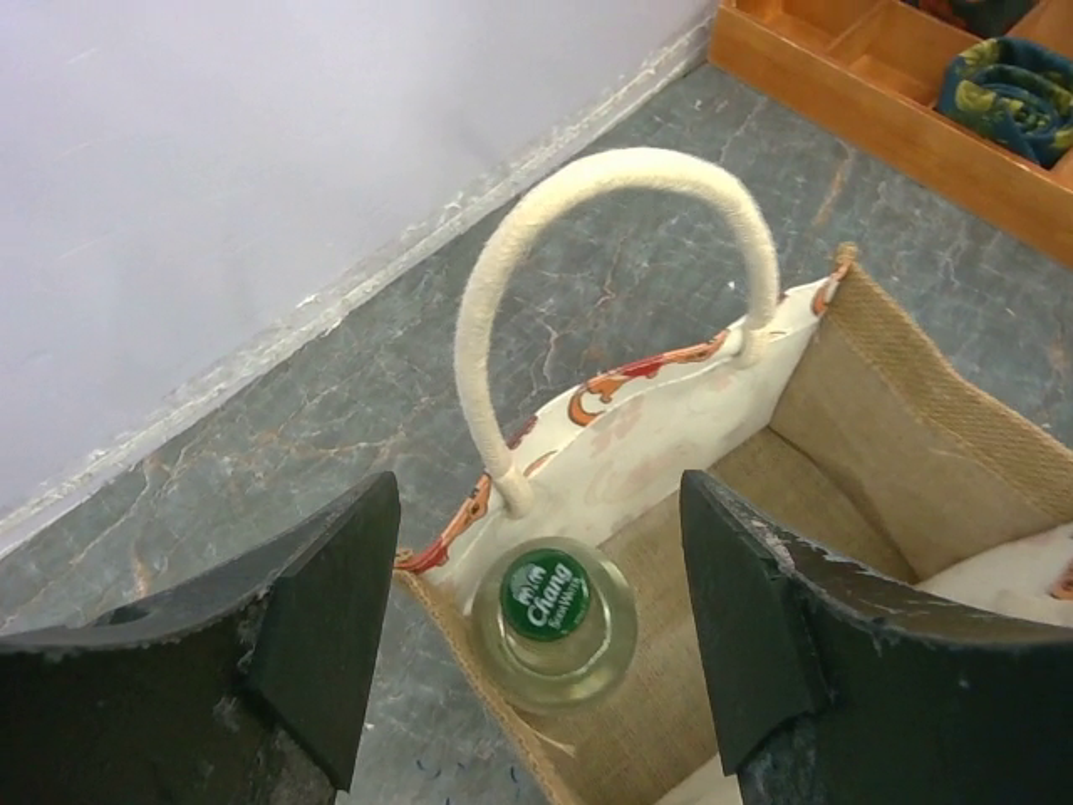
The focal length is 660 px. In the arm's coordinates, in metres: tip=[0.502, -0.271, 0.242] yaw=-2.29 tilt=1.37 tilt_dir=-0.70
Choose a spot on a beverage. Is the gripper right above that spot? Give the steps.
Beverage: at (554, 629)
Spot straight below the gripper: (551, 548)
Gap right in the image ≈ 0.000 m
Gap up in the image ≈ -0.023 m
Image right, in the arm's axes = (cos(yaw), sin(yaw)) = (cos(-2.29), sin(-2.29)) = (-0.659, -0.752)
Image up, in the arm's axes = (-sin(yaw), cos(yaw)) = (0.752, -0.659)
Move = gap right × image right + gap up × image up = 0.000 × (-0.659, -0.752) + (-0.023) × (0.752, -0.659) = (-0.017, 0.015) m
New position = tip + move = (0.502, -0.271) + (-0.017, 0.015) = (0.485, -0.256) m
Distance to move = √((-0.017)² + 0.015²) = 0.023 m
Lined up (within 0.02 m)? 0.023 ≥ 0.02, so no
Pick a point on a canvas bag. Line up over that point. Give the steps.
Canvas bag: at (822, 406)
Spot straight below the gripper: (551, 548)
Gap right in the image ≈ 0.124 m
Gap up in the image ≈ 0.090 m
Image right, in the arm's axes = (cos(yaw), sin(yaw)) = (cos(-2.29), sin(-2.29)) = (-0.659, -0.752)
Image up, in the arm's axes = (-sin(yaw), cos(yaw)) = (0.752, -0.659)
Move = gap right × image right + gap up × image up = 0.124 × (-0.659, -0.752) + 0.090 × (0.752, -0.659) = (-0.014, -0.153) m
New position = tip + move = (0.502, -0.271) + (-0.014, -0.153) = (0.488, -0.424) m
Distance to move = √((-0.014)² + (-0.153)²) = 0.154 m
Lined up already (within 0.02 m)? 0.154 ≥ 0.02, so no
